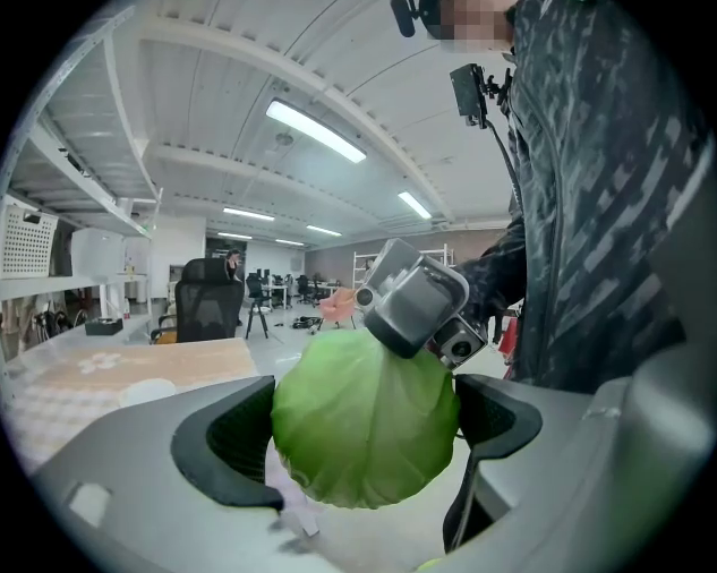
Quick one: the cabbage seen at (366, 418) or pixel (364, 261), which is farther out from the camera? pixel (364, 261)
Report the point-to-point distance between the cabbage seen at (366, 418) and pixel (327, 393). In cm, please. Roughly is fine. 2 cm
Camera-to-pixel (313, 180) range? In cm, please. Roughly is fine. 293 cm
